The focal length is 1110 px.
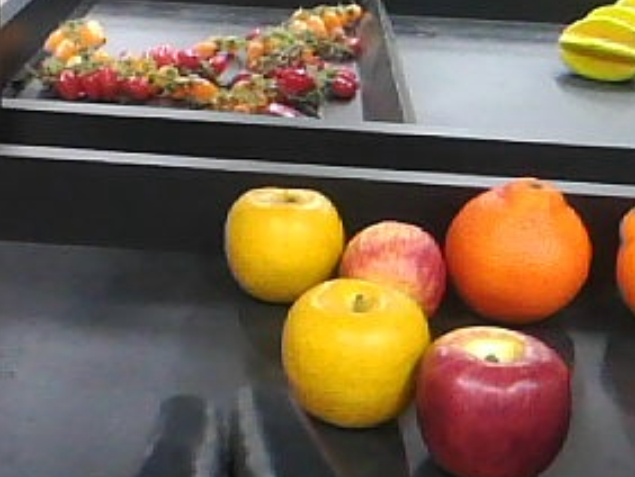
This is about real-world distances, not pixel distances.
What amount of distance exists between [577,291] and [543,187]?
7.4 cm

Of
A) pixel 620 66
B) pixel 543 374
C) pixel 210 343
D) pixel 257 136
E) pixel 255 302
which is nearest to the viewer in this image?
pixel 543 374

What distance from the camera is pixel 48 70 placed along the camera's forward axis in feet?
3.735

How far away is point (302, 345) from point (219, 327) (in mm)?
126

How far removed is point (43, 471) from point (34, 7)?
80.0 centimetres

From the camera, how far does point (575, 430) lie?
2.147ft

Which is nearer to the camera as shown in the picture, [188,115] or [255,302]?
[255,302]

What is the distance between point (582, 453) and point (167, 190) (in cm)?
34.6

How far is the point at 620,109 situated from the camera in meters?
1.229

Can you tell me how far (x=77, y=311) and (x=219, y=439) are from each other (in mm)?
645

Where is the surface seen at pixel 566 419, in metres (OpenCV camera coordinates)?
(0.125, 0.093, 0.585)

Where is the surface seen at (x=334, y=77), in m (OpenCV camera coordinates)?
(0.016, -0.175, 1.205)

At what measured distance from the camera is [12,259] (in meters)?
0.791

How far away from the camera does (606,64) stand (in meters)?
1.306

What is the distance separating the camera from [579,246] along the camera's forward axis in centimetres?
75.3

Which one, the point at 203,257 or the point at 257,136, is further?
the point at 257,136

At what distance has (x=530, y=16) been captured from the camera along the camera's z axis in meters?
1.559

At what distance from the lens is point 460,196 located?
81.0cm

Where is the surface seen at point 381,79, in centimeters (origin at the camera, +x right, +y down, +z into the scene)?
(6.6, -16.9, 118.8)

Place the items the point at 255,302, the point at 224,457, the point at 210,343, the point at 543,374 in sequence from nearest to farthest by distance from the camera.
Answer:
1. the point at 224,457
2. the point at 543,374
3. the point at 210,343
4. the point at 255,302

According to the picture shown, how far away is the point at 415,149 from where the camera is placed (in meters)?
0.905

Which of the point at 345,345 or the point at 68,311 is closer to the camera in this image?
the point at 345,345

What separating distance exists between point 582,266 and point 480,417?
0.723ft
